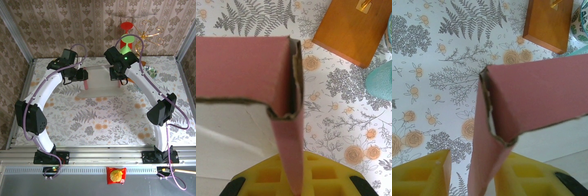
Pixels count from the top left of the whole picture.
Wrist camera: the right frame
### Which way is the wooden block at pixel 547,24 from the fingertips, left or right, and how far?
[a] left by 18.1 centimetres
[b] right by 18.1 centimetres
[b]

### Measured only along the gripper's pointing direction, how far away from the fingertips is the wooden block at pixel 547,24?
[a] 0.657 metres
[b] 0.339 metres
[b]

